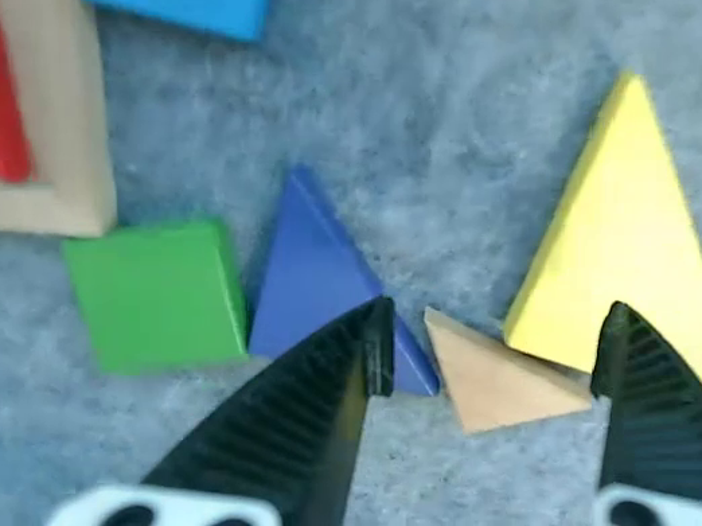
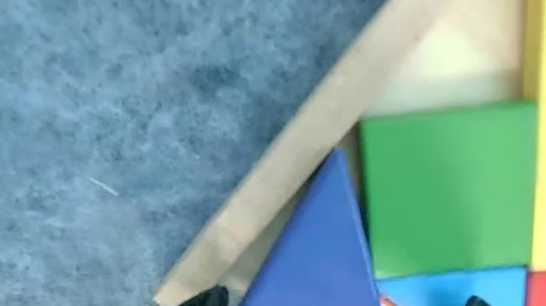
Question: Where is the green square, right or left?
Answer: Right.

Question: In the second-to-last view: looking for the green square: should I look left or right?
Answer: Left.

